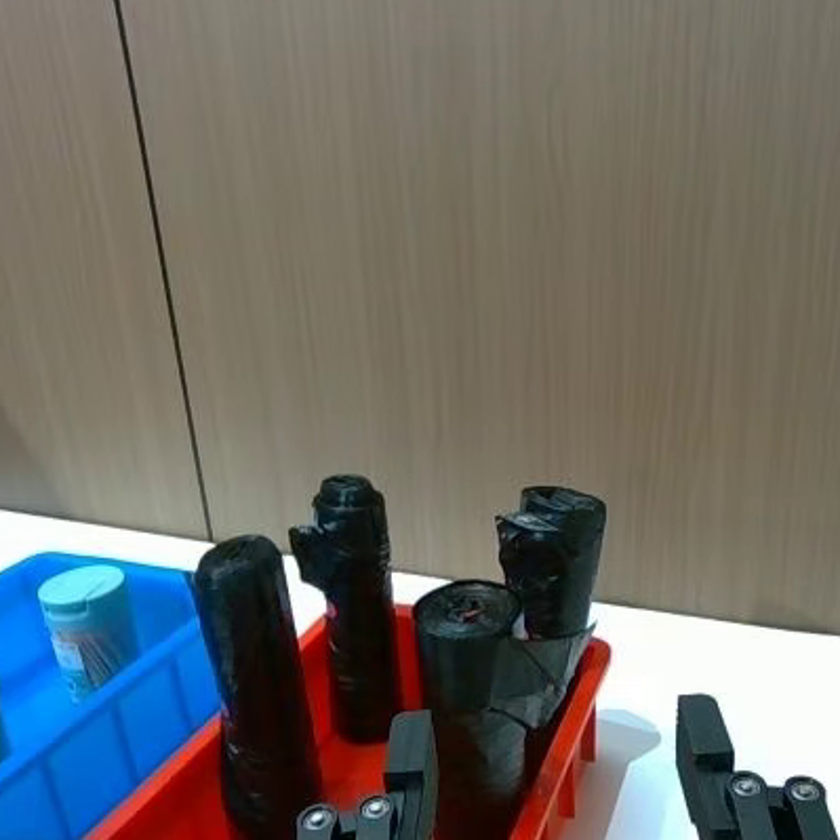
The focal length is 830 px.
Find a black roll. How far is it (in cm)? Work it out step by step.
Pixel: (272, 777)
Opposite edges: (224, 705), (303, 693)
Apparent span = √((303 - 224)² + (705 - 693)²) = 80 px
Real span ≈ 3.5 cm
Depth = focal length · real span / apparent span = 830 · 3.5 / 80 = 36.3 cm
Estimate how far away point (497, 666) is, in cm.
31.6
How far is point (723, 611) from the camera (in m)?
0.62
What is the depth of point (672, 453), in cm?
59.1
